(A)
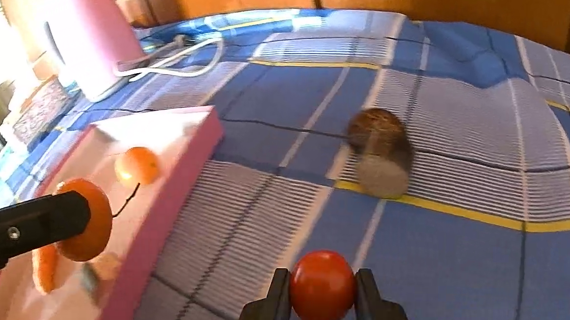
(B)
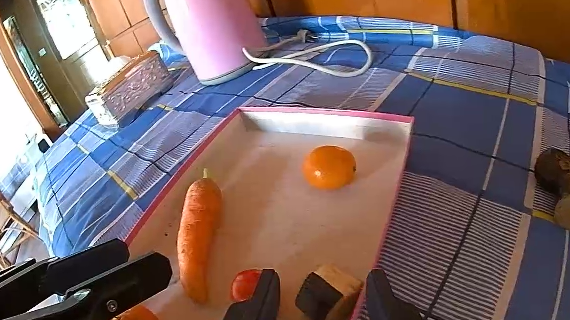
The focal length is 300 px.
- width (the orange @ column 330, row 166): 1.6 in.
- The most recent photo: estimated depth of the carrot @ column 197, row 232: 8.0 in.
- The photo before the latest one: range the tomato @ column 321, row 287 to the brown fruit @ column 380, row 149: 3.6 in.
